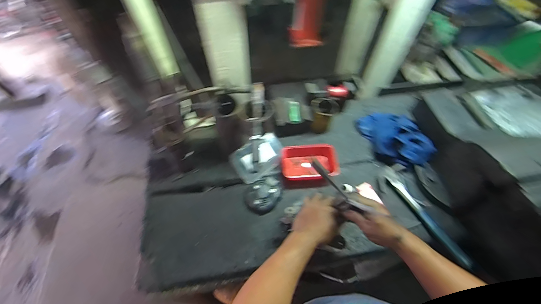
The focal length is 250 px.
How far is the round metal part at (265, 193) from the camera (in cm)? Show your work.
Edges: (243, 195), (282, 195)
Physical span across the line of sight ≈ 12.5 cm
Apparent span = 282 - 243 = 39 px
Distance = focal length · physical span / apparent span = 250 · 12.5 / 39 = 80.1 cm
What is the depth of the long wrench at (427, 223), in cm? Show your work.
Edges: (386, 166), (467, 269)
Physical span across the line of sight ≈ 40.1 cm
Apparent span = √((467 - 386)² + (269 - 166)²) = 131 px
Distance = focal length · physical span / apparent span = 250 · 40.1 / 131 = 76.5 cm
